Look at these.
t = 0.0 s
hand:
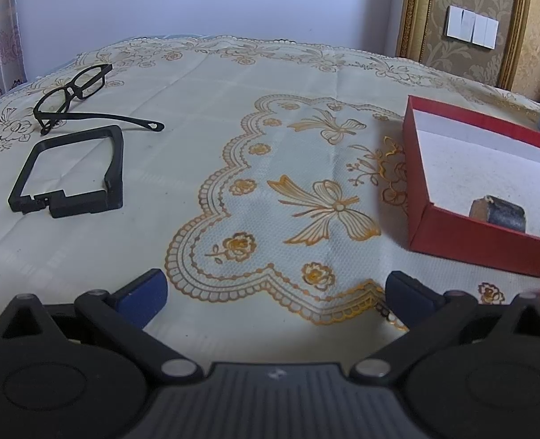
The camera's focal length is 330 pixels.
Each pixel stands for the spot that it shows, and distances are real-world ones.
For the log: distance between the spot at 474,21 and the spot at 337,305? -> about 90.4 cm
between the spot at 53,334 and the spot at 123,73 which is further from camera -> the spot at 123,73
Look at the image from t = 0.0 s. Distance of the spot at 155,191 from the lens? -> about 21.1 cm
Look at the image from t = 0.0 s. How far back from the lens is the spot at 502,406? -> about 4.2 cm
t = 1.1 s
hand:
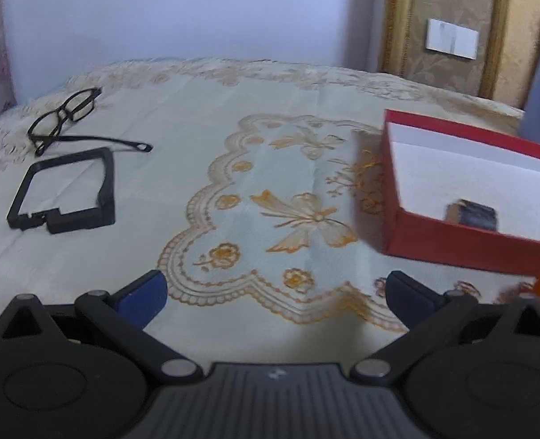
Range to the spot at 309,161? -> about 27.9 cm
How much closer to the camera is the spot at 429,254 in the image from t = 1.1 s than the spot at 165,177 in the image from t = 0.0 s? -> 3.8 cm
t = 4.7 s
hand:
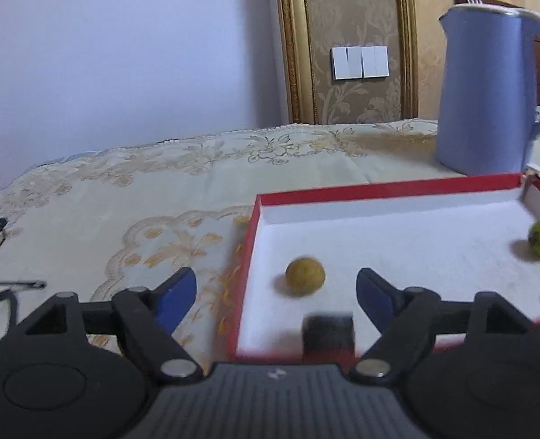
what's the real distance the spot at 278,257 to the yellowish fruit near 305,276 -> about 5.6 cm
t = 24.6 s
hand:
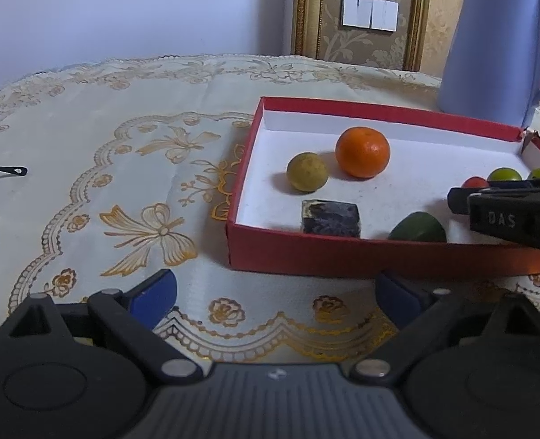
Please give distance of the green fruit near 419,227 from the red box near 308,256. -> about 6.4 cm
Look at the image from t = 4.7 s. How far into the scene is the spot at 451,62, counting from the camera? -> about 35.1 cm
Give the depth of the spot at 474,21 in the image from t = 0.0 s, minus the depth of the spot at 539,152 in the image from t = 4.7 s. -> 22.4 cm
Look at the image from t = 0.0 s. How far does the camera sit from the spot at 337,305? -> about 15.0 cm
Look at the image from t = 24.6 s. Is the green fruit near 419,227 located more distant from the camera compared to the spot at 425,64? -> no
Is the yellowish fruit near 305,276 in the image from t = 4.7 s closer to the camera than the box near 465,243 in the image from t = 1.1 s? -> no
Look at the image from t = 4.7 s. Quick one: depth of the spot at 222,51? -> about 80.0 cm
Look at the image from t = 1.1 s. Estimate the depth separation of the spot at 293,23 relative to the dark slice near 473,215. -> about 61.7 cm
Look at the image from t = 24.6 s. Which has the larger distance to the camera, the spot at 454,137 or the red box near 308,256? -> the spot at 454,137
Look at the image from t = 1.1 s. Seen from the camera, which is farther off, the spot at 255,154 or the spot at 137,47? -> the spot at 137,47
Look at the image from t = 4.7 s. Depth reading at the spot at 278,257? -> about 28.5 cm
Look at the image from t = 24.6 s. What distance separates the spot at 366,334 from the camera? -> about 15.0 cm
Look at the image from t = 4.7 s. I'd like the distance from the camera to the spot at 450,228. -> about 28.2 cm
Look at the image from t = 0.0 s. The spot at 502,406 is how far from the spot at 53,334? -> about 9.8 cm
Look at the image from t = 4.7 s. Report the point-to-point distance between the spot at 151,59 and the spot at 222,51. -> about 19.5 cm
